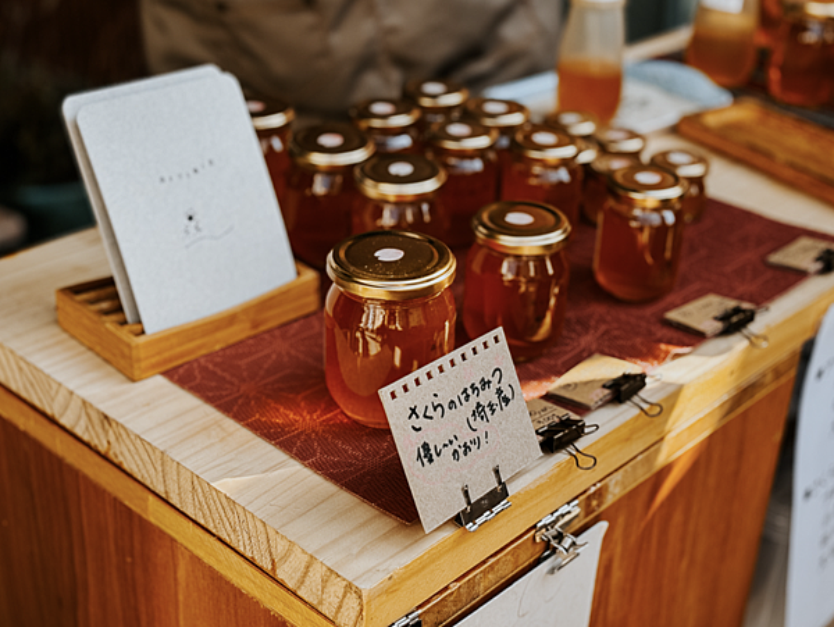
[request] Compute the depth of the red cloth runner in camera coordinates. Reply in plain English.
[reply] It's about 89.4 centimetres away.
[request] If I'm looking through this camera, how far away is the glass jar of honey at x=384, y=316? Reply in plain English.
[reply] The camera is 74.3 centimetres from the glass jar of honey at x=384, y=316.
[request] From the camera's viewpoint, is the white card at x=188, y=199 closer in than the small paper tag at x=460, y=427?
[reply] No
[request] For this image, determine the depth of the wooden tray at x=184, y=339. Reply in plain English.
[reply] I'd estimate 82.6 centimetres.
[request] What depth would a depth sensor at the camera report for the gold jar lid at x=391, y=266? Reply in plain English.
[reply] 74.8 centimetres.
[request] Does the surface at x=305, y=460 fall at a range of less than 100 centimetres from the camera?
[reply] Yes
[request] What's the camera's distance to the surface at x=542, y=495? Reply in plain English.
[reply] Roughly 75.4 centimetres from the viewpoint.
